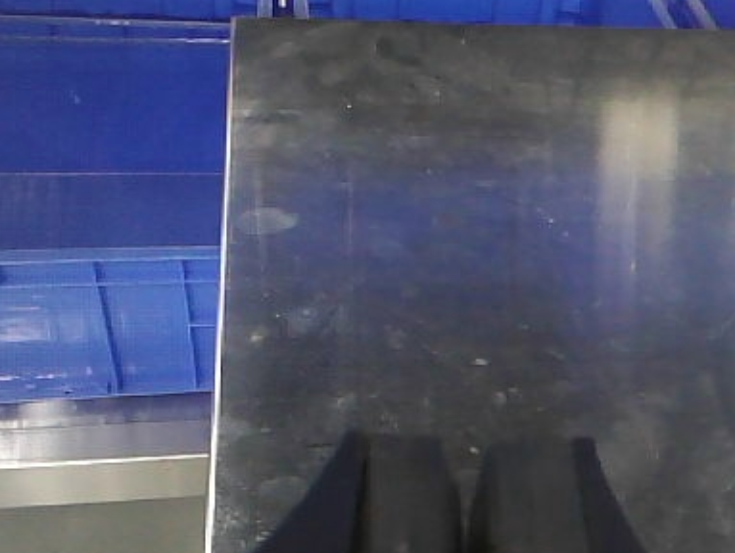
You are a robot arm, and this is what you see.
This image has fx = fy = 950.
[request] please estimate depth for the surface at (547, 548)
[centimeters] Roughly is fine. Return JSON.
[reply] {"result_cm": 9}
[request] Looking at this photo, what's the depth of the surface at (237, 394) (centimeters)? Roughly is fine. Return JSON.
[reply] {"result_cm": 33}
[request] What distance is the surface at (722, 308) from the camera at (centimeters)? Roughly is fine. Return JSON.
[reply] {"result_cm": 36}
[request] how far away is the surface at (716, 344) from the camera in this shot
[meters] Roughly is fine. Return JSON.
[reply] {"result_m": 0.35}
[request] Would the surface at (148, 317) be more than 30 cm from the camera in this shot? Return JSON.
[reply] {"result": true}
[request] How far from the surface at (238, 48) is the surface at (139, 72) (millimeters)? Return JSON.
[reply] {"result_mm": 574}
